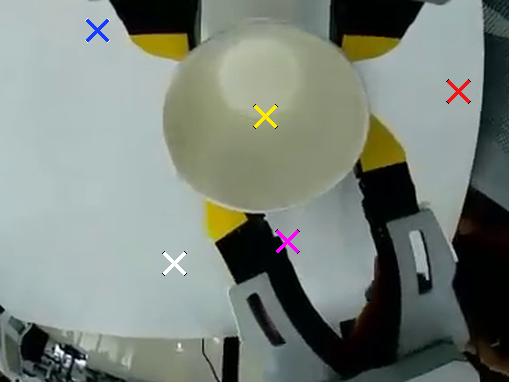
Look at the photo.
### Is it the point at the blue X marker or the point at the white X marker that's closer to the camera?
The point at the blue X marker.

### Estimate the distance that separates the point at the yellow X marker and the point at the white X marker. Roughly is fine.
268 mm.

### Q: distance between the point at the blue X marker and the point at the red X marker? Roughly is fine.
319 mm.

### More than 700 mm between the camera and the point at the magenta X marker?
No.

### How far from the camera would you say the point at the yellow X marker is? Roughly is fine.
130 mm.

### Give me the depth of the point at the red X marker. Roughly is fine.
193 mm.

